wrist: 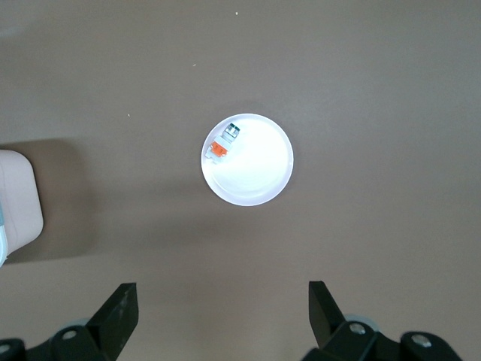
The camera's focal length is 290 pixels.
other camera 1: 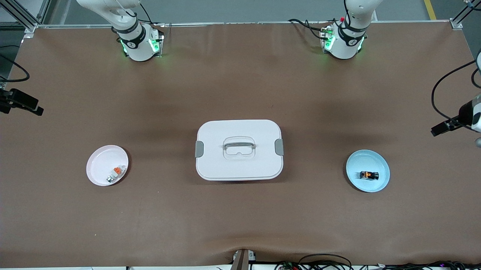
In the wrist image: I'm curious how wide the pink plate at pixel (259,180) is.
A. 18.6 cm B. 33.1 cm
A
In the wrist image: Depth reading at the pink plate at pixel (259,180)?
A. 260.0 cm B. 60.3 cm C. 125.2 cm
B
